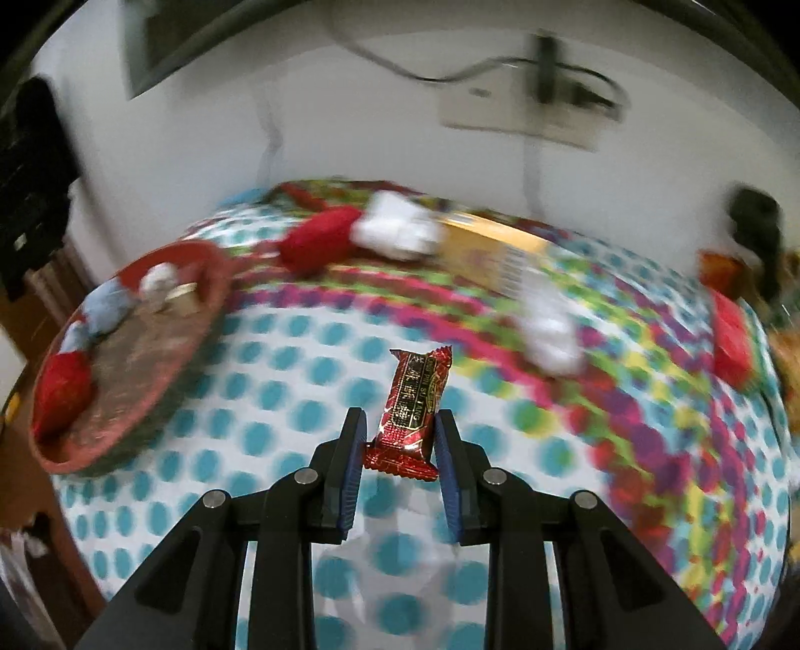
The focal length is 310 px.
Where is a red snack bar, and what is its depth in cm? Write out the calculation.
Location: (413, 400)
Endpoints: (399, 476), (415, 353)
Size in pixels = √((415 − 399)² + (476 − 353)²) = 124 px
True size ≈ 5.0 cm
Depth = focal length × true size / size in pixels = 310 × 5.0 / 124 = 12.5 cm
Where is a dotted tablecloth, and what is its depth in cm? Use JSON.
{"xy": [280, 400], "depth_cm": 19.3}
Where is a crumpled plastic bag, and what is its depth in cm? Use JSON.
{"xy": [550, 335], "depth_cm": 17.8}
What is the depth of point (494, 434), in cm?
16.8
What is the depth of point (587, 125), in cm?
21.5
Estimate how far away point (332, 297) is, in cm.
26.4
